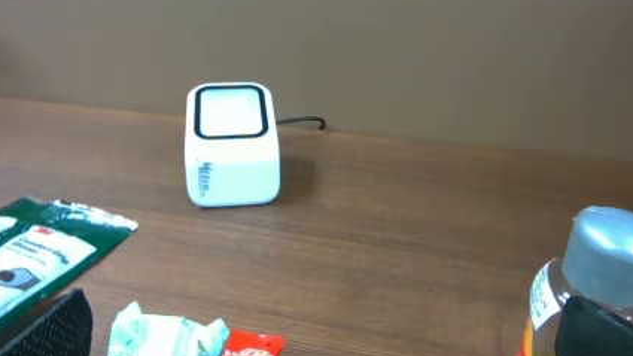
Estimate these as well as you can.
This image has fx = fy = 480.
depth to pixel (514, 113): 58.1 centimeters
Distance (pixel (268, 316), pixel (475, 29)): 39.3 centimeters
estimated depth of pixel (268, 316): 35.2 centimeters
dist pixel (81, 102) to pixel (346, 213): 45.6 centimeters
